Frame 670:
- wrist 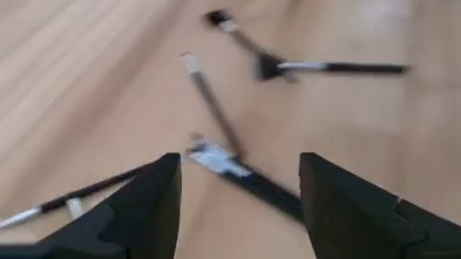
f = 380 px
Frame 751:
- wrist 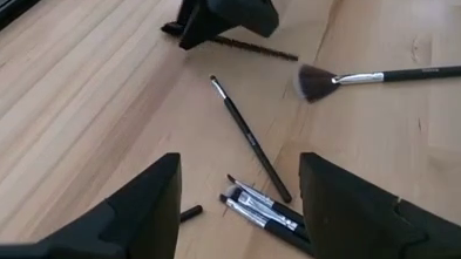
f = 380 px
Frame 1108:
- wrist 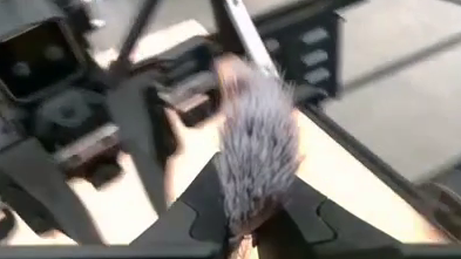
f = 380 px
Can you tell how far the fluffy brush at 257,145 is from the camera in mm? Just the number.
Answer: 71
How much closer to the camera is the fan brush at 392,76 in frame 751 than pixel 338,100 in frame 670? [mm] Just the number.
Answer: 46
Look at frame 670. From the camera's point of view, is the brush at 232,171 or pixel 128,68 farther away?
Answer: pixel 128,68
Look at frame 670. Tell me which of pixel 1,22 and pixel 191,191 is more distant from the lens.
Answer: pixel 1,22
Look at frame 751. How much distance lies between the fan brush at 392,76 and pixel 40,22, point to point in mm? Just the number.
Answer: 403
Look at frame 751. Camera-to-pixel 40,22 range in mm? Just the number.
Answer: 451
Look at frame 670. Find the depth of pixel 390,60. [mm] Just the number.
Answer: 396
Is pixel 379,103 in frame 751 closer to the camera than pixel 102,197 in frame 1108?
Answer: yes
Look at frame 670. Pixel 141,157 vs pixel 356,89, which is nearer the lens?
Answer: pixel 141,157
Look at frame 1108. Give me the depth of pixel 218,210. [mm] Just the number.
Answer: 73
